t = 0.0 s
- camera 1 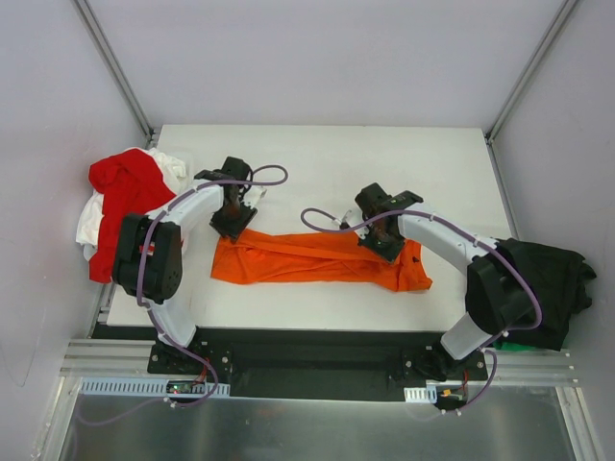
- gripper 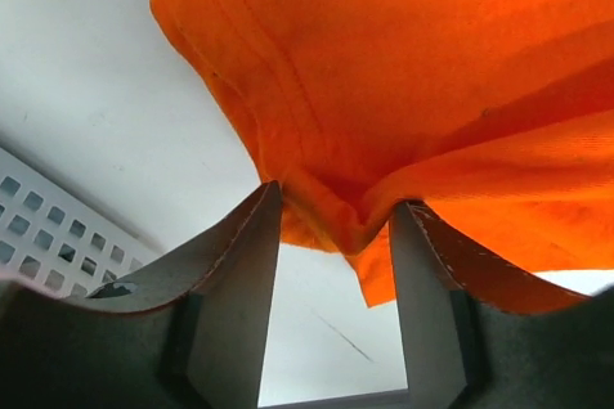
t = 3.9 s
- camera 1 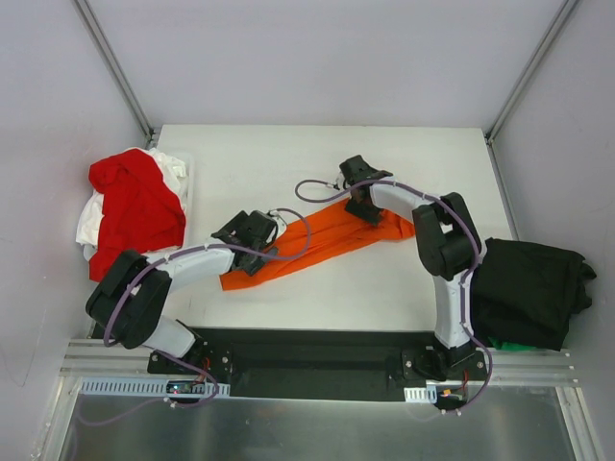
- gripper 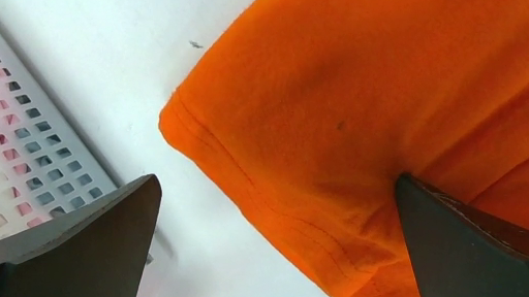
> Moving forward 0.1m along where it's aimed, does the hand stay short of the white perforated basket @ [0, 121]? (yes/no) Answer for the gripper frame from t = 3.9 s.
no
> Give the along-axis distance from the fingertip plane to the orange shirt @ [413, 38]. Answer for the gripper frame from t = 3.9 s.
0.018m.
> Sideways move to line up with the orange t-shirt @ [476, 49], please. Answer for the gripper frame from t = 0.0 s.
Roughly 0.044m right.
